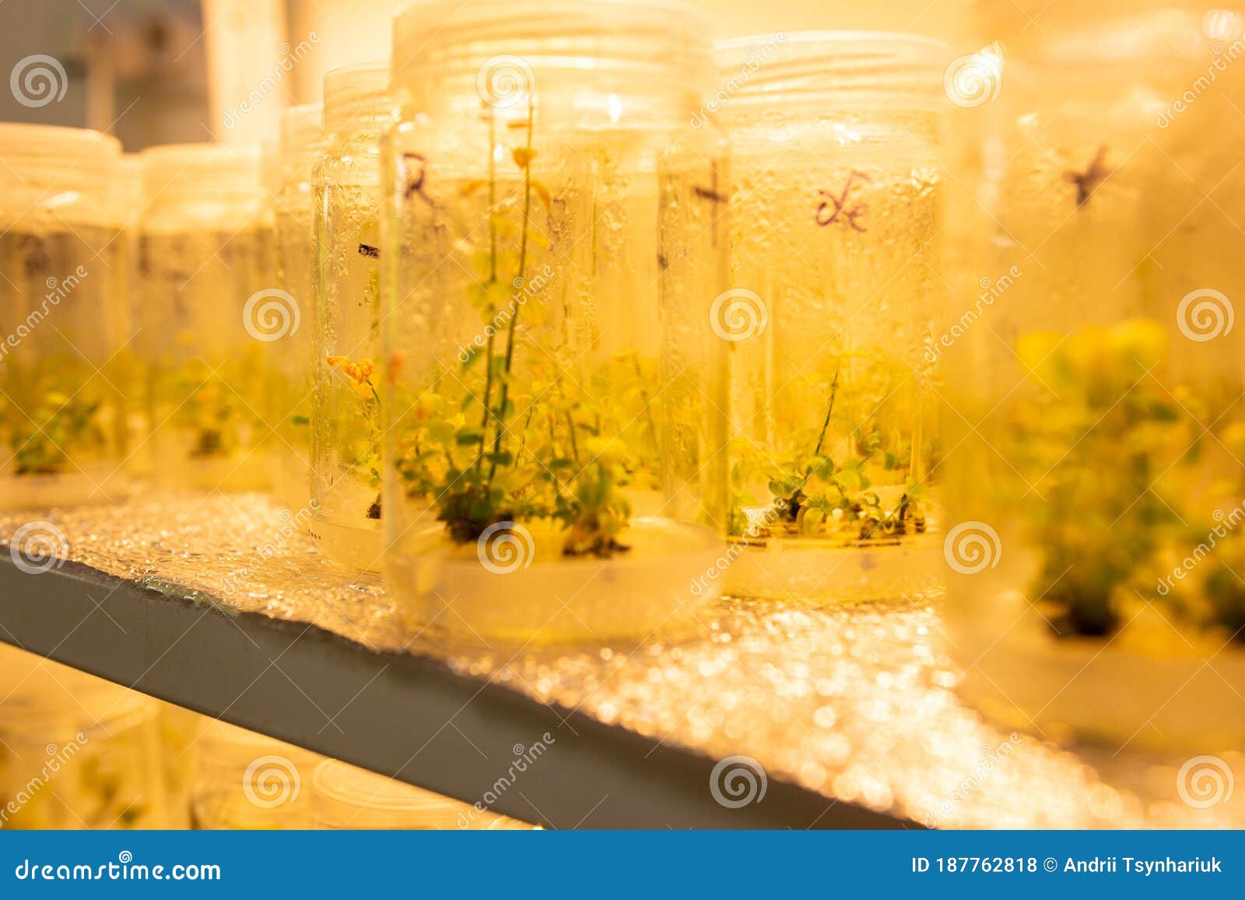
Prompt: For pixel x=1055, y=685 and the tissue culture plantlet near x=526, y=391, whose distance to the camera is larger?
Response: the tissue culture plantlet near x=526, y=391

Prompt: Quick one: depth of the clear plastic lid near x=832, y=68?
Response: 40 cm

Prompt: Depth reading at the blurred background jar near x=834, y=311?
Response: 41 cm

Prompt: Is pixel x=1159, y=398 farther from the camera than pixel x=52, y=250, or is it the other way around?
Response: pixel x=52, y=250

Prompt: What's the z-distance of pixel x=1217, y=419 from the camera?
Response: 31 cm

